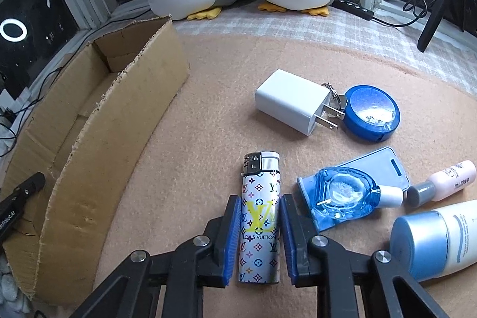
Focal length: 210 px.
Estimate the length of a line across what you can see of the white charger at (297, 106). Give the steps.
Physical size ≈ 3.8 cm
Edges: (288, 125), (312, 81)
Size in pixels = sqrt((312 - 288)^2 + (125 - 81)^2) = 50 px
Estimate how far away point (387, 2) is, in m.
0.252
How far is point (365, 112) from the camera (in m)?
0.142
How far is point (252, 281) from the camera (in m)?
0.098
